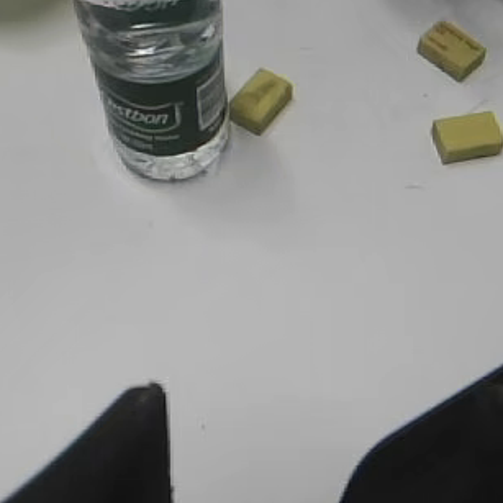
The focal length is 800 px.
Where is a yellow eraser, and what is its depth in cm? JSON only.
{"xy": [443, 45], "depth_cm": 43.7}
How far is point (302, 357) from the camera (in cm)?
35.5
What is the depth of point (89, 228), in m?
0.384
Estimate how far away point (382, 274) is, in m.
0.378
